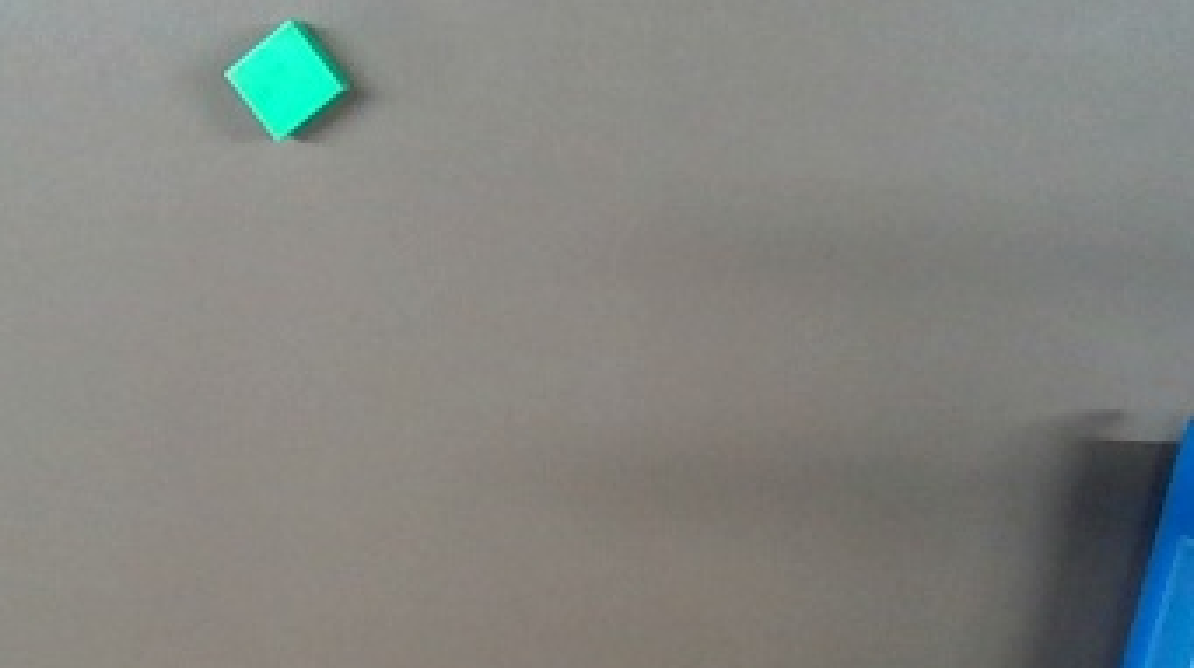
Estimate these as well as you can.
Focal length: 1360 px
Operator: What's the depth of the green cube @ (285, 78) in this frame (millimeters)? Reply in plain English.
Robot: From the viewpoint of this photo, the green cube @ (285, 78) is 556 millimetres away.
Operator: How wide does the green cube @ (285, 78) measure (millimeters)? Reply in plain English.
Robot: The estimated width of the green cube @ (285, 78) is 37 millimetres.
